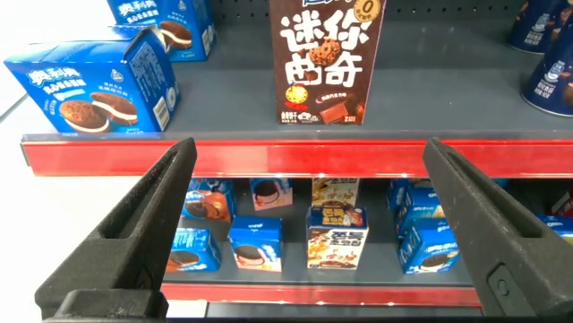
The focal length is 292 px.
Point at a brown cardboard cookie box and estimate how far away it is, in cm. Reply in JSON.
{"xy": [327, 58], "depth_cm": 25.8}
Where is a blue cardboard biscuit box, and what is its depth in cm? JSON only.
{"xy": [94, 85], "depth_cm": 25.6}
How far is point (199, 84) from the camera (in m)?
0.37
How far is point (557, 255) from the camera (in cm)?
7.0
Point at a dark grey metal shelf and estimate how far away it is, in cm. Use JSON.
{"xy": [227, 113], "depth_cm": 32.5}
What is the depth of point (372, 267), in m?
0.60
